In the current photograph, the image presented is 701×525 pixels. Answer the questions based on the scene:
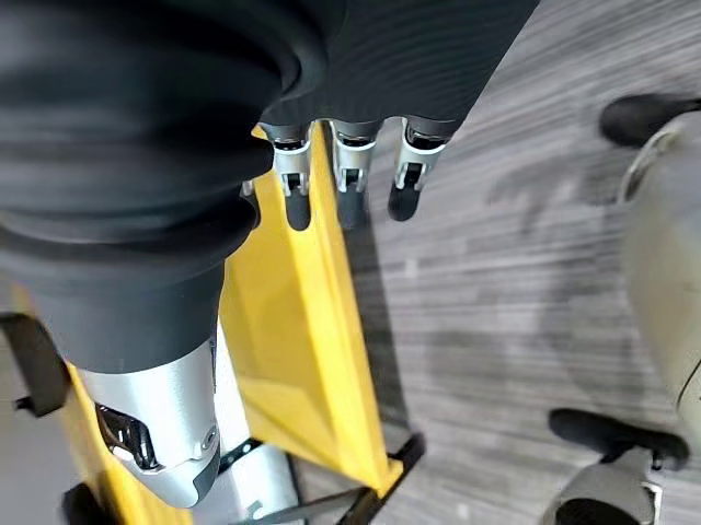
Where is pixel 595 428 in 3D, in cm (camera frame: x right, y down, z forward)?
(39.8, 22.7, 52.1)

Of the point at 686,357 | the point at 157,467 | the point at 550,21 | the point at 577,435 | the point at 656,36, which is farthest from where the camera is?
the point at 577,435

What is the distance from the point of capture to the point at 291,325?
663mm

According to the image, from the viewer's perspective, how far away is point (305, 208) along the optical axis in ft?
0.590

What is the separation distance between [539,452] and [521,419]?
0.060m

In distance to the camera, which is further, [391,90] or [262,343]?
[262,343]

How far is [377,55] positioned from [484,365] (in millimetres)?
645

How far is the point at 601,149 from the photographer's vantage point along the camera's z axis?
46.2cm

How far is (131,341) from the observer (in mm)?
63

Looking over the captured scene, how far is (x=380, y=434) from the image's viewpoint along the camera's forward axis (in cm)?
61.7

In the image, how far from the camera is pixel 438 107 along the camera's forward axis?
0.290 ft

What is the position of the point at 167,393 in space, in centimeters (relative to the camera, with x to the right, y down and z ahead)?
(-3.5, 2.4, 7.3)

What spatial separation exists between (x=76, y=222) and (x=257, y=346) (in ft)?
2.449

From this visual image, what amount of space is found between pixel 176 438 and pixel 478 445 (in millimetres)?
719

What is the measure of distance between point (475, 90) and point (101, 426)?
0.118 m

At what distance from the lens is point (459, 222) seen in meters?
0.595

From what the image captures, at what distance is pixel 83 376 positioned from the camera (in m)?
0.069

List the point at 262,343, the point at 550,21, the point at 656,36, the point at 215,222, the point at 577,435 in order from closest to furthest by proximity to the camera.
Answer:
the point at 215,222
the point at 656,36
the point at 550,21
the point at 577,435
the point at 262,343

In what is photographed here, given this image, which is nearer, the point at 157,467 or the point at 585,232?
the point at 157,467

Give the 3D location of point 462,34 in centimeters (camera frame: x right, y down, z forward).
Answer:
(2.4, -4.6, 6.5)

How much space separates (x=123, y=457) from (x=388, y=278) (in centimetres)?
64.9

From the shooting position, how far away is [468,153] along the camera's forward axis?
0.563 meters

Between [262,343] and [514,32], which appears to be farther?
[262,343]
